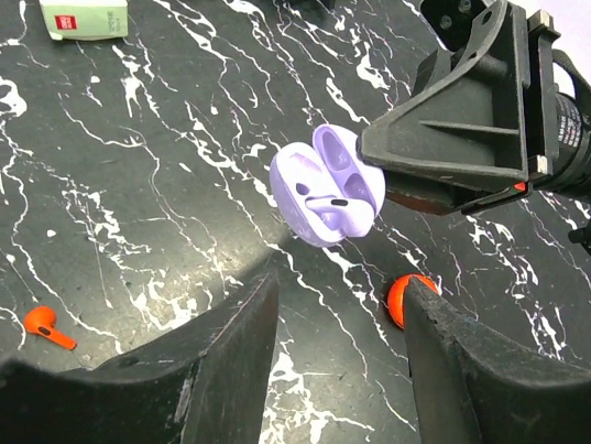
Tool tip moves 19 mm along its heading. Still short of the purple earbud at (350, 215) afterwards? Write 1 for yes and 0 for no.
=> 1
How far should you strafe to line up with the purple earbud at (350, 215) in millimeters?
=> Right by 4 mm
From the wrist camera, does the orange-red earbud at (40, 322) show up left or right of the gripper?
=> Left
In which direction and by how much should the end effector translate sideways to align with the purple charging case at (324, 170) in millimeters?
=> Left by 8 mm
